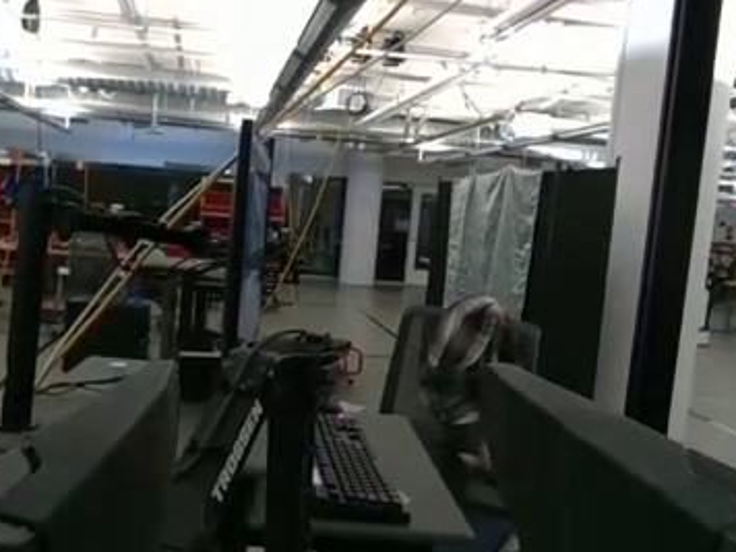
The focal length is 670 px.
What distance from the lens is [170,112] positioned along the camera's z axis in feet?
15.97

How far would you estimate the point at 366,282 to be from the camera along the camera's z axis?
16.982 feet

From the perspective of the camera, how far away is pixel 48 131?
4.78 metres

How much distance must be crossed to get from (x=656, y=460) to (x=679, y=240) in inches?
26.72

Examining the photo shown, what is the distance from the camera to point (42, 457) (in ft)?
0.22

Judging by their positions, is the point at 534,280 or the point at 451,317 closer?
the point at 451,317

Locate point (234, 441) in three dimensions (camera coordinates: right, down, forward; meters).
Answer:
(-0.108, 0.132, 0.527)

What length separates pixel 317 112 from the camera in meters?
5.18

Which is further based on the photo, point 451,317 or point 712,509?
point 451,317

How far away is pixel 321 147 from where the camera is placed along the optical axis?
17.057 feet

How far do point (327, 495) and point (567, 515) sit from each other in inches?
37.75

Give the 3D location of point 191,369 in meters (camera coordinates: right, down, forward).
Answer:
(-0.340, 0.178, 1.248)

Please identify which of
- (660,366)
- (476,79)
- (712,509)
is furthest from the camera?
(476,79)

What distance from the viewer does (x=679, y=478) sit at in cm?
7.2

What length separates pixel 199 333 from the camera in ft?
11.78

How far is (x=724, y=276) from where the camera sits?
5.64 m

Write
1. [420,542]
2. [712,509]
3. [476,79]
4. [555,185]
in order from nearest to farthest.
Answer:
1. [712,509]
2. [420,542]
3. [555,185]
4. [476,79]

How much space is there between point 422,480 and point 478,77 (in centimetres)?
438.5

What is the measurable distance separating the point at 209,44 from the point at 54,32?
1.12 m

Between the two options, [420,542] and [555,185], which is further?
[555,185]

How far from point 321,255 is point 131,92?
6.257 ft

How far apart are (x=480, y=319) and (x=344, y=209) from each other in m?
3.29

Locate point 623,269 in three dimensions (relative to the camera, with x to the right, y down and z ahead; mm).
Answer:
(1315, -33, 3727)
